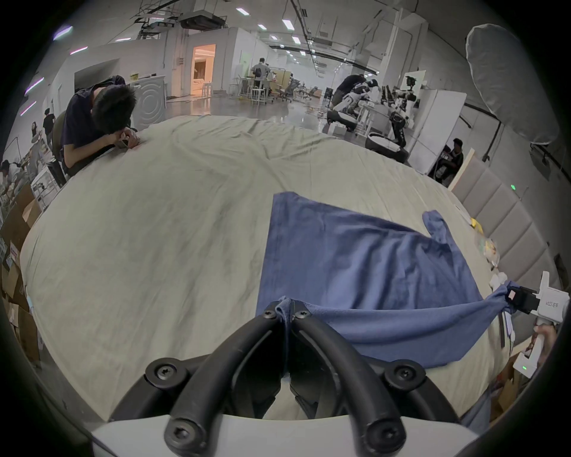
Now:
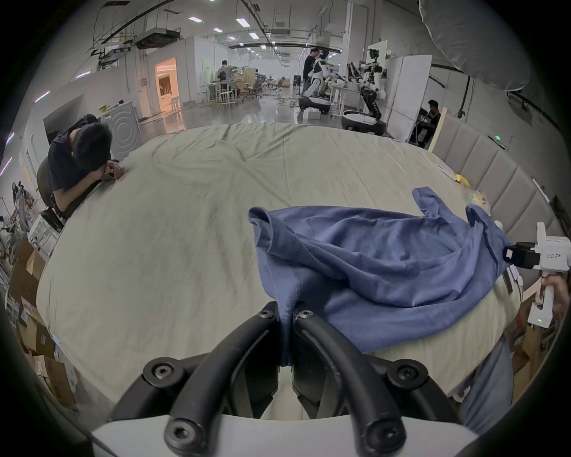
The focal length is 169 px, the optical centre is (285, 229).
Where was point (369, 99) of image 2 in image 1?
[397, 125]
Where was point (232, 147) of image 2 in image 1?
[258, 142]
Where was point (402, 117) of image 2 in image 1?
[426, 150]
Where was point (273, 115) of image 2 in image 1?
[298, 122]
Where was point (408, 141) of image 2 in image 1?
[428, 175]
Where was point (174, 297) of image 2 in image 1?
[161, 298]
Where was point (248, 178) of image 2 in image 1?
[270, 179]
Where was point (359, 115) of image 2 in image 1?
[384, 140]
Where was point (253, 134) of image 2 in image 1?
[280, 135]
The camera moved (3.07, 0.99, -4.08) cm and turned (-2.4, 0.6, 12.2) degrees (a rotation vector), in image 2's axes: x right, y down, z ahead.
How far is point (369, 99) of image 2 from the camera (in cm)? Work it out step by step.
In image 1: (397, 125)
Lens distortion: too large to triangulate
Estimated depth ≈ 186.7 cm
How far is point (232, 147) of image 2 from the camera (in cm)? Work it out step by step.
In image 1: (258, 142)
Lens distortion: too large to triangulate
Estimated depth ≈ 56.0 cm
